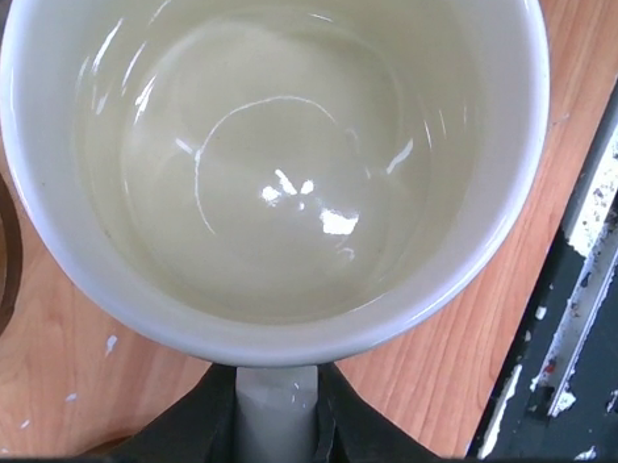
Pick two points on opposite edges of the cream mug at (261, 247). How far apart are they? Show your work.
Actual span ≈ 7.3 cm
Opposite edges: (49, 247), (497, 247)
Apparent span = 497 - 49 = 448 px
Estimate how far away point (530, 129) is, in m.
0.09
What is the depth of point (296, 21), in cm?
13.0
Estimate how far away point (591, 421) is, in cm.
20.8
